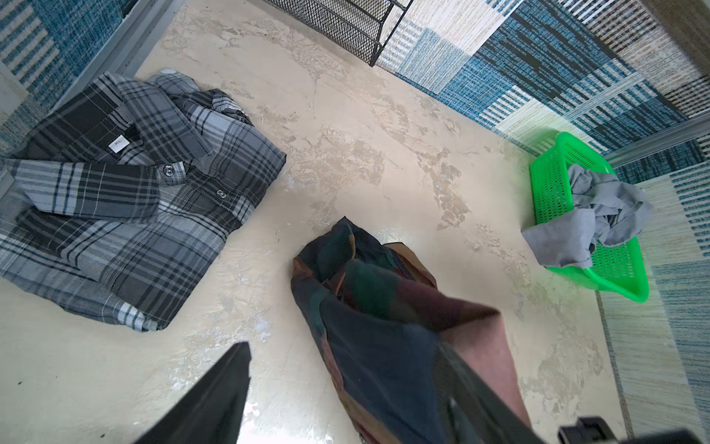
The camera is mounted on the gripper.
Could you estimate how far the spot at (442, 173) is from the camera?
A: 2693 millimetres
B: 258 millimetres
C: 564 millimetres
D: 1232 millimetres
C
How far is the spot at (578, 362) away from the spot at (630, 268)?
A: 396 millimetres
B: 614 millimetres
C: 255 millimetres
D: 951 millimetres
C
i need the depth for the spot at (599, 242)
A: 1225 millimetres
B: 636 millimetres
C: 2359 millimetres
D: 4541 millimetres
B
